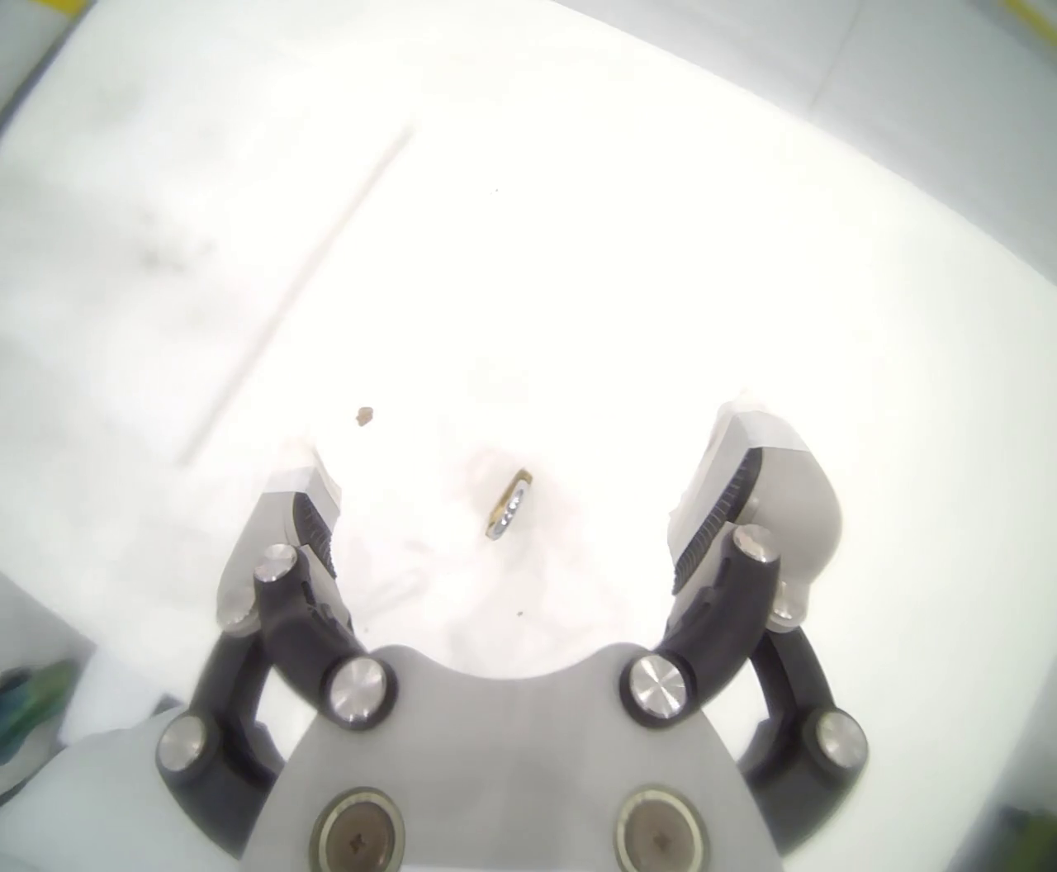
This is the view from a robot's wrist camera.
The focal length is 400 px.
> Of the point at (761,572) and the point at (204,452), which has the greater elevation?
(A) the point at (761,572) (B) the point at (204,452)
A
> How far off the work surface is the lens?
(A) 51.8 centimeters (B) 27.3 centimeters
B
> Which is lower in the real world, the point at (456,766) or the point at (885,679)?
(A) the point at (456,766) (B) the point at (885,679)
B
